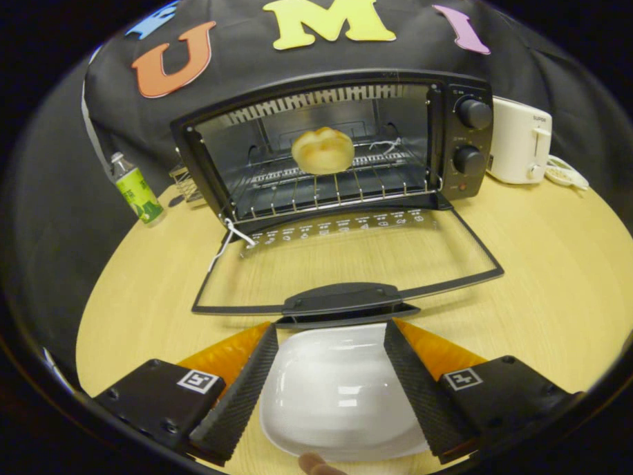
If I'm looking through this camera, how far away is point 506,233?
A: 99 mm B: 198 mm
B
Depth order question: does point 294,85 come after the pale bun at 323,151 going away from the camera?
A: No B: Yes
A
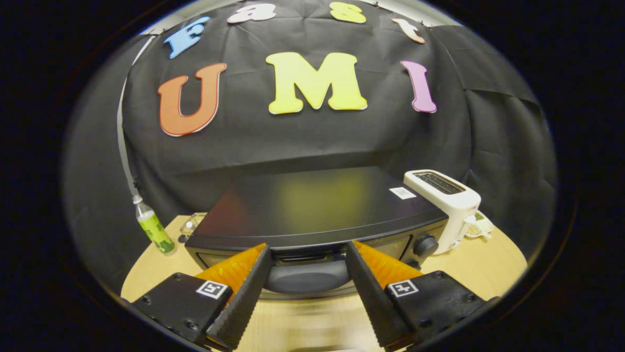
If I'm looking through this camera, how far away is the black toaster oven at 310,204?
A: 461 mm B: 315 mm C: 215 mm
C
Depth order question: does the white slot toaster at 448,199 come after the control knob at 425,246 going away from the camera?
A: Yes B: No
A
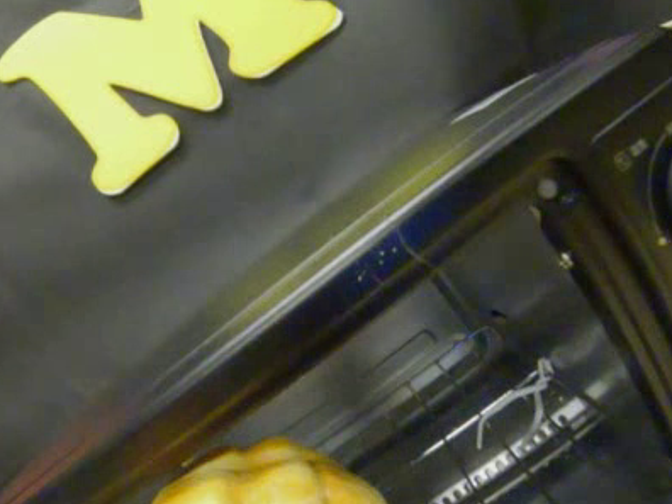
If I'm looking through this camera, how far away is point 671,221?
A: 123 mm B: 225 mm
A
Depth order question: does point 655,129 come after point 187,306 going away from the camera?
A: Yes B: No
B
